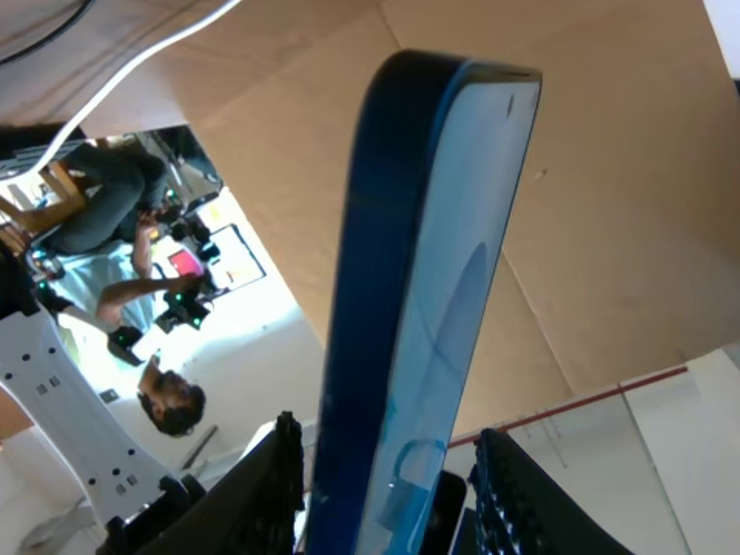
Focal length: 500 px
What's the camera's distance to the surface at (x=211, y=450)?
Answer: 5286 mm, roughly.
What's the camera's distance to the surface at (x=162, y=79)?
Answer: 606 mm, roughly.
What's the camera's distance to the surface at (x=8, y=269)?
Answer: 450 mm, roughly.
